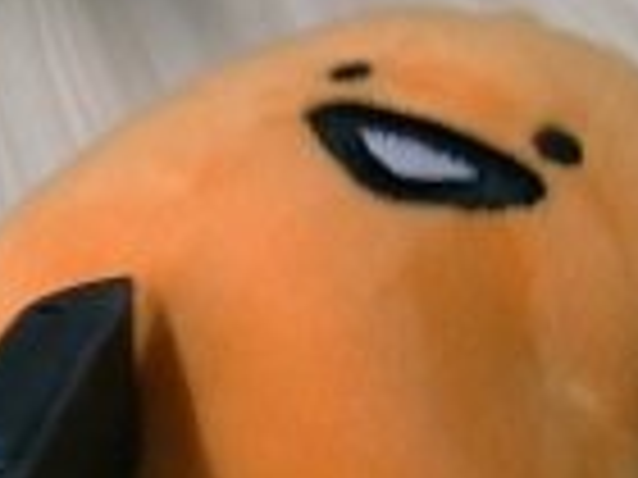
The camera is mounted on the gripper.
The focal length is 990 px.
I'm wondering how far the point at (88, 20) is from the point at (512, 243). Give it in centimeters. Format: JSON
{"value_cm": 23.0}
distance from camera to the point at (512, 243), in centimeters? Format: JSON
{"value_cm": 8.9}
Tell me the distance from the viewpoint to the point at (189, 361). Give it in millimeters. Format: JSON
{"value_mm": 88}
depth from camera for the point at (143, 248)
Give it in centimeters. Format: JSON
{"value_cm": 9.4}
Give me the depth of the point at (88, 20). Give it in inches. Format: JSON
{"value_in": 11.5}
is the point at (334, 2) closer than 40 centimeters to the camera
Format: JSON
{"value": true}
